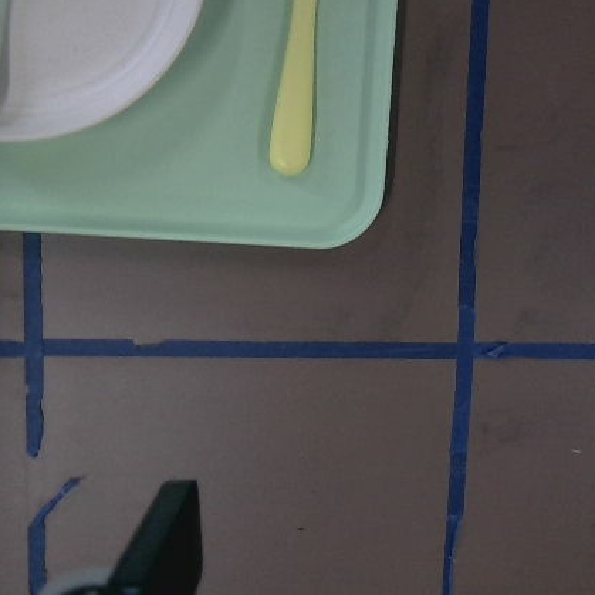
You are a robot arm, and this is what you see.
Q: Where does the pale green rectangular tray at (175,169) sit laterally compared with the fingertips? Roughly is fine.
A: left 107 mm
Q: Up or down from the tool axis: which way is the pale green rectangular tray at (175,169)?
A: up
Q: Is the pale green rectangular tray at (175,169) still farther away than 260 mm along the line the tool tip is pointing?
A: no
